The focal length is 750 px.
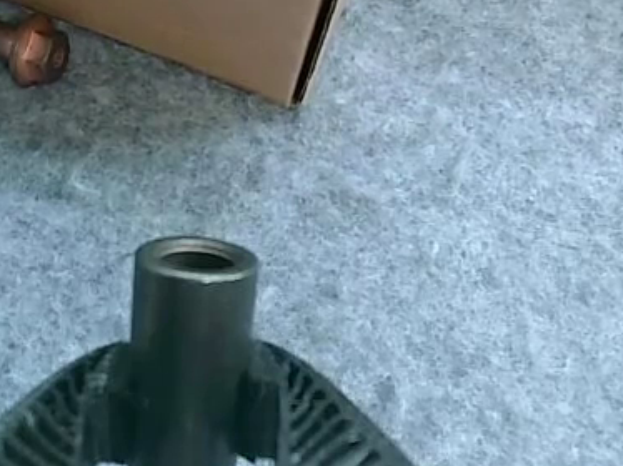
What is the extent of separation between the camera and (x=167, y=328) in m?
0.109

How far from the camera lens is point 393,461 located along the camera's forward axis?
0.098 metres

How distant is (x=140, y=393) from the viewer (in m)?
0.113

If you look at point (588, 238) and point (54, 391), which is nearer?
point (54, 391)

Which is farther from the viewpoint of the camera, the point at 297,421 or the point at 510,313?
the point at 510,313

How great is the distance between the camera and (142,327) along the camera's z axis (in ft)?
0.366

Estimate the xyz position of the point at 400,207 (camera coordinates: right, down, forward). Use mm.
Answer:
(26, -8, 219)

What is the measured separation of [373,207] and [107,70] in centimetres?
9.0

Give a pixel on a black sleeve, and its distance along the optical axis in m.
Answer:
(192,328), 0.109 m

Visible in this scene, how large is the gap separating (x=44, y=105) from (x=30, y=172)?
22mm

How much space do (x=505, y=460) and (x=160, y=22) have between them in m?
0.147

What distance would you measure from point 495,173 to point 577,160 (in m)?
0.026

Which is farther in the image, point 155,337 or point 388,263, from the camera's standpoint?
point 388,263

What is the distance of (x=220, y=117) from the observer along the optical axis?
0.730 feet

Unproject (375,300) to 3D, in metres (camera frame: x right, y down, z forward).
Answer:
(0.018, 0.019, 0.208)

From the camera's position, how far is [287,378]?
0.378 ft

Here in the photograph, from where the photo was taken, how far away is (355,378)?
200 millimetres

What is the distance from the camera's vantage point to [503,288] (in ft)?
0.703
